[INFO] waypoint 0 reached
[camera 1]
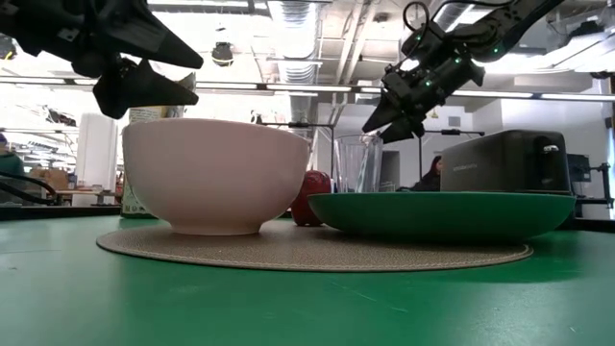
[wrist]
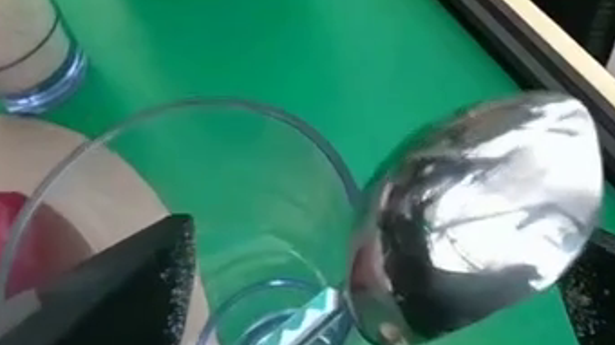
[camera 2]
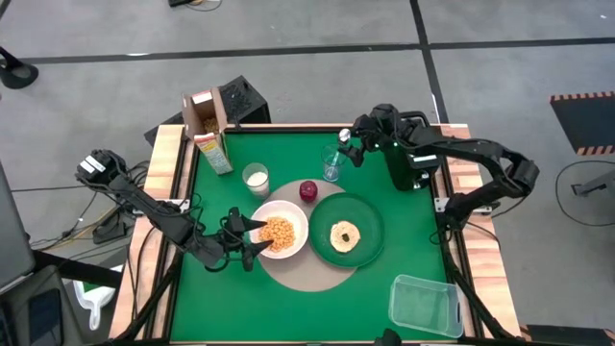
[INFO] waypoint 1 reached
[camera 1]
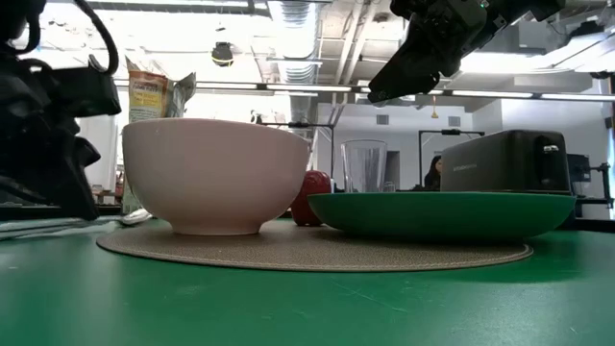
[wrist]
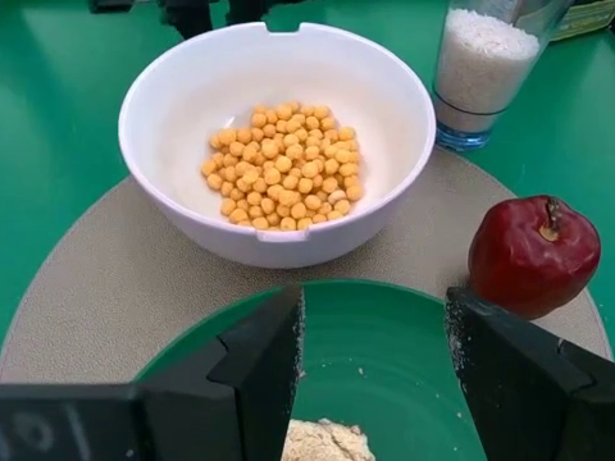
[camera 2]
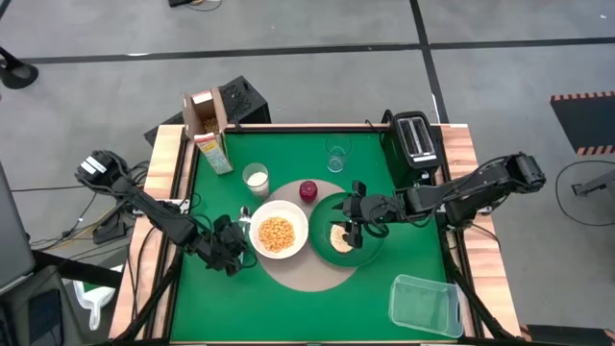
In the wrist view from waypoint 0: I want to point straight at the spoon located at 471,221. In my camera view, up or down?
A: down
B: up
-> B
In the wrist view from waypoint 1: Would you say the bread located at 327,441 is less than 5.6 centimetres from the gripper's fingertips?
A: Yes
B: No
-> B
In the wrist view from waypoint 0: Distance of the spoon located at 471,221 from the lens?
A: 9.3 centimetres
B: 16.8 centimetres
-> A
